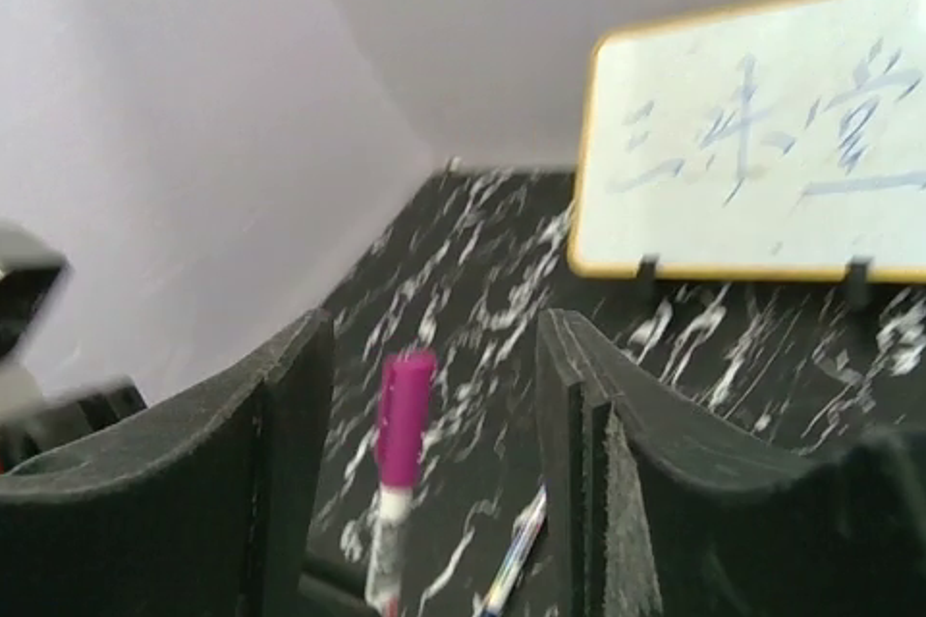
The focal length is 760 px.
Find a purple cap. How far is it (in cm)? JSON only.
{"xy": [408, 375], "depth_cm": 22.7}
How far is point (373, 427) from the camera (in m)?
0.631
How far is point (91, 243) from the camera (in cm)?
68.5
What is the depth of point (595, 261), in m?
0.603
